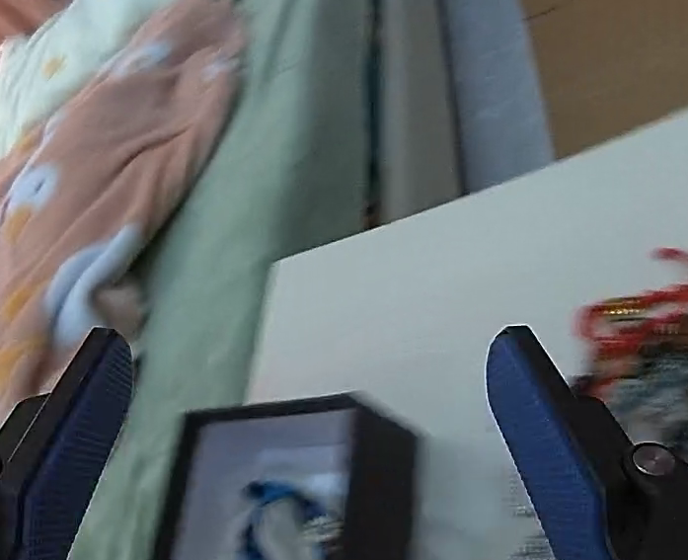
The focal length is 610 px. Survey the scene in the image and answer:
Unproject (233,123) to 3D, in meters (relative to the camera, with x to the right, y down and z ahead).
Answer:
(-0.101, -0.142, 0.536)

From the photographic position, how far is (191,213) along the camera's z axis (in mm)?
493

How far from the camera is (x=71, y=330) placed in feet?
1.343

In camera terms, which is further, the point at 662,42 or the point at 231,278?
the point at 662,42

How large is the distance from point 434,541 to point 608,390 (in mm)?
93

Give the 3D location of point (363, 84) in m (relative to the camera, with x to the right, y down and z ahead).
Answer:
(0.022, -0.204, 0.616)

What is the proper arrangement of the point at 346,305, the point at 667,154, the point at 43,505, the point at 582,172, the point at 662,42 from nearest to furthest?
the point at 43,505, the point at 667,154, the point at 582,172, the point at 346,305, the point at 662,42

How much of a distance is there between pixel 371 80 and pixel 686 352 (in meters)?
0.575

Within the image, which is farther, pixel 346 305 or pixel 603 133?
pixel 603 133

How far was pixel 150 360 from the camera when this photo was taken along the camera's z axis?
0.416 meters

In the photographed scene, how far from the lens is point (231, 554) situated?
266 millimetres

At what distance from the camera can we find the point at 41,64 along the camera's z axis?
88.2cm

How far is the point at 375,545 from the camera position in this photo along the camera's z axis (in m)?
0.203

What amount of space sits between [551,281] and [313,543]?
0.504ft

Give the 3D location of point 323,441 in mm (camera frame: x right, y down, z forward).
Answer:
(-8, 66, 243)

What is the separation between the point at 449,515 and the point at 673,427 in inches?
3.91

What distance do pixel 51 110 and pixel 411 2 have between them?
59.5 cm

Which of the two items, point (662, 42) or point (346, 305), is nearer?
point (346, 305)

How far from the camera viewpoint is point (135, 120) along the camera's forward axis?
0.572 meters

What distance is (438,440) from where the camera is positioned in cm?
25.5

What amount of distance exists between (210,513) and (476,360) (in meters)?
0.139

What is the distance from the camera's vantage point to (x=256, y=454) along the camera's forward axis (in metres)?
0.272

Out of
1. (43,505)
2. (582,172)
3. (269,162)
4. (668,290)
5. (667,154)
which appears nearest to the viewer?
(43,505)
